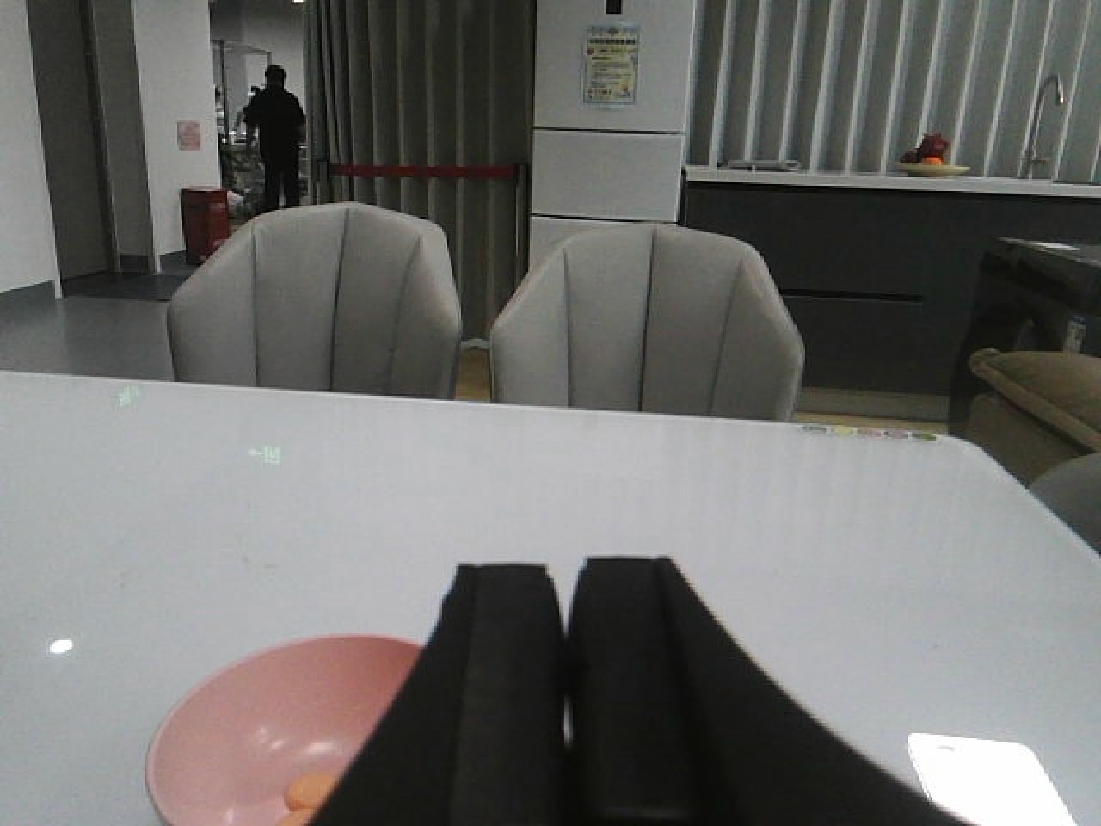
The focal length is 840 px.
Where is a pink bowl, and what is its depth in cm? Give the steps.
Position in the image: (288, 713)
Opposite edges: (237, 663), (322, 772)
Span in pixels = sqrt((322 - 237)**2 + (772 - 663)**2) = 138 px
Real span ~ 6.4 cm
Depth = focal length * real span / span in pixels = 840 * 6.4 / 138 = 39.0 cm
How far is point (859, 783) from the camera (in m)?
0.07
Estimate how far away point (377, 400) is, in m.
0.96
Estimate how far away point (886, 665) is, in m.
0.51
